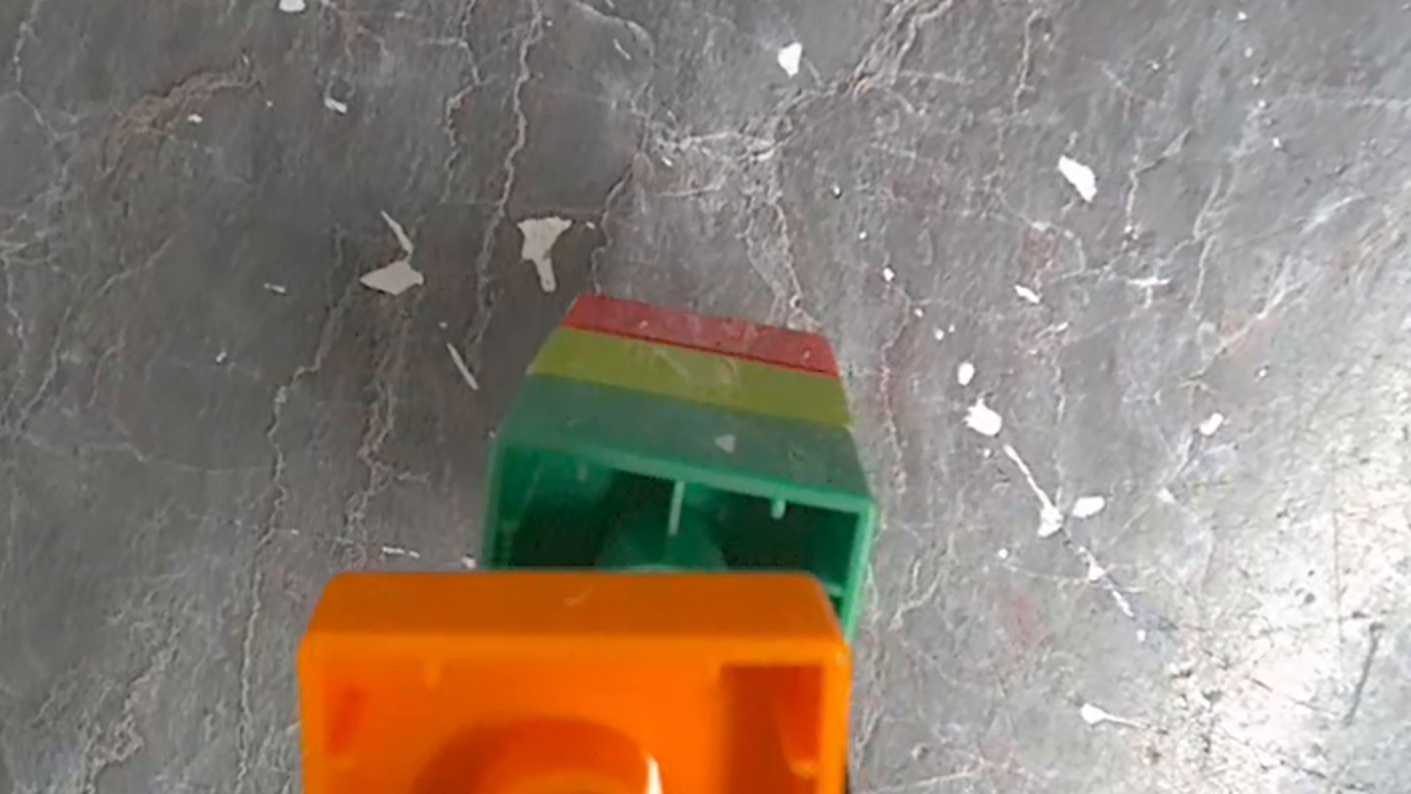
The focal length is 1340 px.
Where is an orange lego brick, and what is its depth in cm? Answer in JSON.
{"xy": [570, 739], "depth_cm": 7.9}
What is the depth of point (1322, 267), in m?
0.196
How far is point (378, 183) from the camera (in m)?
0.212
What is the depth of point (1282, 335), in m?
0.198
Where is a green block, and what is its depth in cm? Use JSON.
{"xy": [638, 481], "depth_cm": 11.5}
